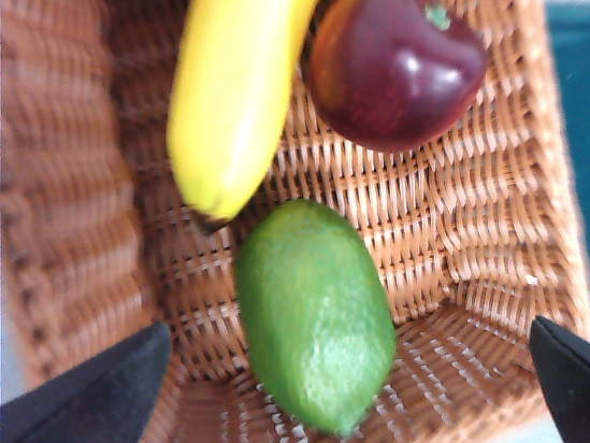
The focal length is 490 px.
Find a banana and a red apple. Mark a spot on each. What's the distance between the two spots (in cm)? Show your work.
Banana: pixel (252, 5), depth ≈ 17.1 cm
Red apple: pixel (398, 70), depth ≈ 16.7 cm
Offset across the image ≈ 5.6 cm
Depth offset = 17.1 − 16.7 = 0.4 cm
Total distance = √(offset across the image² + depth offset²) = √(5.6² + 0.4²) = 5.6 cm
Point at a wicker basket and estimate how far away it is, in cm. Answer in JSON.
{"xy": [464, 219], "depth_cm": 22.6}
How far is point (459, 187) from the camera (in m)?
0.224
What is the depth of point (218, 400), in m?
0.210
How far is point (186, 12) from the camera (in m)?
0.204
